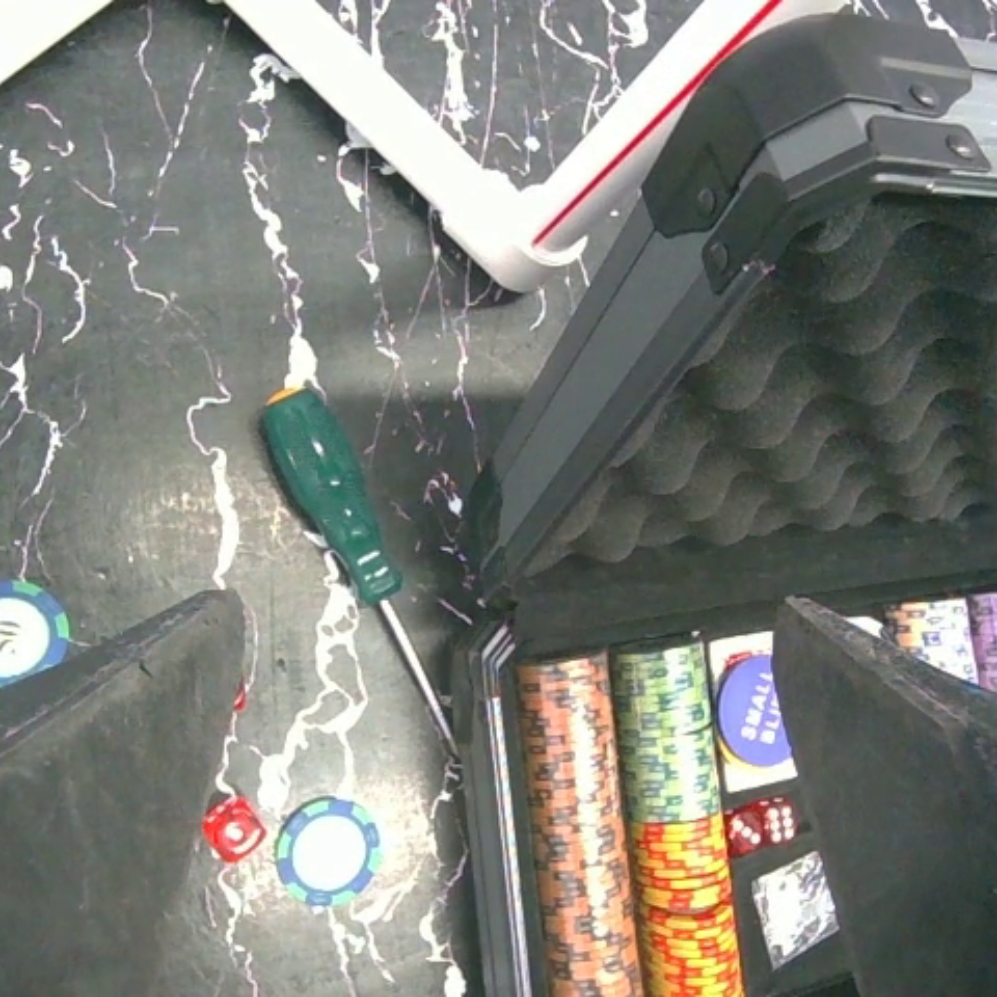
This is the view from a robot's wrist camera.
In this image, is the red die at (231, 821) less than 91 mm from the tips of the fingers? no
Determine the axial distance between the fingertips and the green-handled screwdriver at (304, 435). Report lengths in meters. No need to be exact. Something like 0.15 m.
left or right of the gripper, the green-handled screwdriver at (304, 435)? Pretty sure it's left.
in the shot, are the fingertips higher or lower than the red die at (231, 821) In the shot, the fingertips appear higher than the red die at (231, 821).
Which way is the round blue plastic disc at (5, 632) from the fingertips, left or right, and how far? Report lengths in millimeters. Something like 177 mm left.
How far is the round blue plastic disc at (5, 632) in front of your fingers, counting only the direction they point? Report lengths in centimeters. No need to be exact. Roughly 8 cm.
